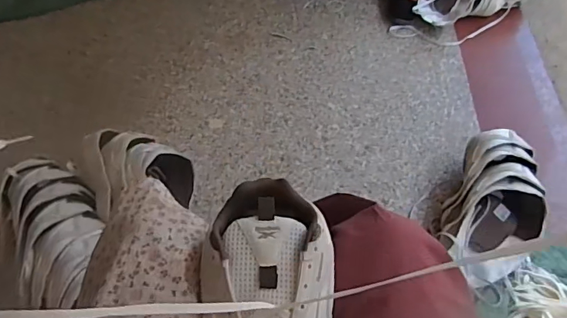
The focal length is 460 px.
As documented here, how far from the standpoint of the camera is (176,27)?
1.333 m

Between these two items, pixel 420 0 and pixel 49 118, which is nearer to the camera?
pixel 49 118

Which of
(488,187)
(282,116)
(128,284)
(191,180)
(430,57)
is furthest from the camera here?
(430,57)

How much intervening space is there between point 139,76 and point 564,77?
1.184 metres

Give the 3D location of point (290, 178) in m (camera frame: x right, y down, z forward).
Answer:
(0.016, 0.042, 1.036)

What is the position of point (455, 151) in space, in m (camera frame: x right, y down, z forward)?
(0.401, -0.017, 1.069)

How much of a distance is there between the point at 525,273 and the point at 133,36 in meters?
1.133

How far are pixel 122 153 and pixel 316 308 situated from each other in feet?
1.977

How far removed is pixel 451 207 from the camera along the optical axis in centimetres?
92.9

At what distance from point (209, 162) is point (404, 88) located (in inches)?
21.19

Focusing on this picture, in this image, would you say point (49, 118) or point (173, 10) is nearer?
point (49, 118)

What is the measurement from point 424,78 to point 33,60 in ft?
3.472

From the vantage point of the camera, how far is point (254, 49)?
50.50 inches

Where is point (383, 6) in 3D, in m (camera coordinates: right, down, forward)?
(0.311, -0.477, 1.407)

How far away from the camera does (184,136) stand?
3.602ft

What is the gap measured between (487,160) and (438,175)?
0.470 feet

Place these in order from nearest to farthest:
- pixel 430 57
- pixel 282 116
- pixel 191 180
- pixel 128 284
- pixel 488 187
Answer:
pixel 128 284 < pixel 488 187 < pixel 191 180 < pixel 282 116 < pixel 430 57

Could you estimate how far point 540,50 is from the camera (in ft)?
4.364

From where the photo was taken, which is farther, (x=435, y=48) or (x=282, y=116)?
(x=435, y=48)

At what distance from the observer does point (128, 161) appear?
0.895 m

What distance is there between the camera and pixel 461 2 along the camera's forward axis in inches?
51.90

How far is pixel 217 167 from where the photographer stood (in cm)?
104.7

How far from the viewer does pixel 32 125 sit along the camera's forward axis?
44.41 inches
